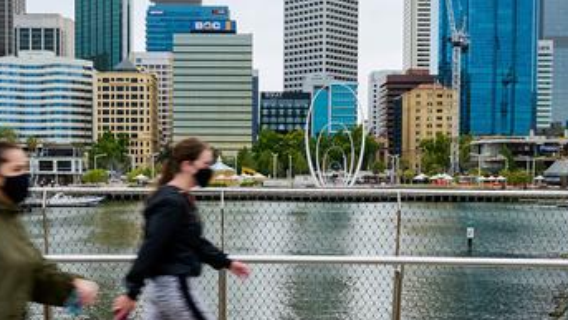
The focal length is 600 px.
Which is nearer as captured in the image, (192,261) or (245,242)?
(192,261)

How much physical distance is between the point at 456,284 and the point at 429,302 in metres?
1.48

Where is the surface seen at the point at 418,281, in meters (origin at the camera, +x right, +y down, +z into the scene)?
(1.91, 1.74, 8.80)

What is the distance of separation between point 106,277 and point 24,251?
4289 mm

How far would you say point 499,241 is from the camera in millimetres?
8554

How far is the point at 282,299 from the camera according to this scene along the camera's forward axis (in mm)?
15147

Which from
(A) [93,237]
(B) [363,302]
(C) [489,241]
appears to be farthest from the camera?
(B) [363,302]

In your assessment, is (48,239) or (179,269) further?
(48,239)

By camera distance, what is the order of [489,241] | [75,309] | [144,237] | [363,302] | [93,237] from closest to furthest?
[75,309] < [144,237] < [93,237] < [489,241] < [363,302]

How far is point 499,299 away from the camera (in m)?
16.2

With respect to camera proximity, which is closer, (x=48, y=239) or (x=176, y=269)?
(x=176, y=269)

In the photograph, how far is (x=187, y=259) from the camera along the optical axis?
3545 mm

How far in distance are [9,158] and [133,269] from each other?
1.10 meters

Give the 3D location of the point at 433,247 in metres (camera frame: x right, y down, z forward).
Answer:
(1.73, 1.03, 7.19)

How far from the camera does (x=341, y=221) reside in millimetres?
10892

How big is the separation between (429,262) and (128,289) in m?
2.07

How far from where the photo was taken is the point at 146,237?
346cm

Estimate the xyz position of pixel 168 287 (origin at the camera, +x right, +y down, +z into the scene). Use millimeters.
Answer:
(-691, 757, 3553)

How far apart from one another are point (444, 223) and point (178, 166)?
161 inches

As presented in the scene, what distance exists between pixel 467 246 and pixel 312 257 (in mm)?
7474

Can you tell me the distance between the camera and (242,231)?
6.73m

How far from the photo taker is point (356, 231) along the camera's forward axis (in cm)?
696

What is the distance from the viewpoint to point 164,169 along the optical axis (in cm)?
358
